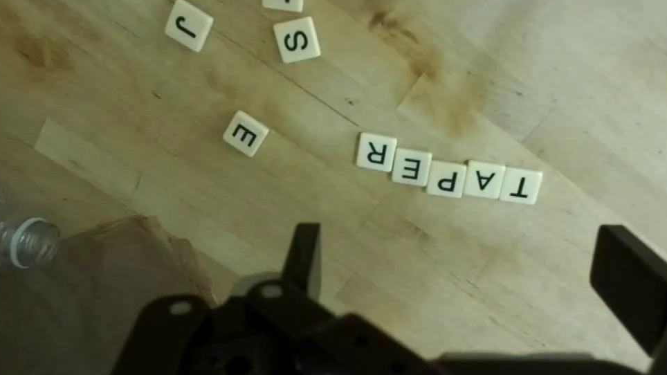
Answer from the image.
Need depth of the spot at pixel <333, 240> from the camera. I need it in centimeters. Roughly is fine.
29 cm
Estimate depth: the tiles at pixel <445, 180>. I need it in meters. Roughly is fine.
0.26 m
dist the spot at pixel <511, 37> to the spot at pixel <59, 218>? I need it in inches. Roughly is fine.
11 in
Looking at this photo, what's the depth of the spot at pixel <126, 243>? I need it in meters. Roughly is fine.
0.31 m
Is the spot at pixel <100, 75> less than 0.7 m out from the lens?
yes
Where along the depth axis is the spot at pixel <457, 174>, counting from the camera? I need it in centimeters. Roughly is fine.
26 cm
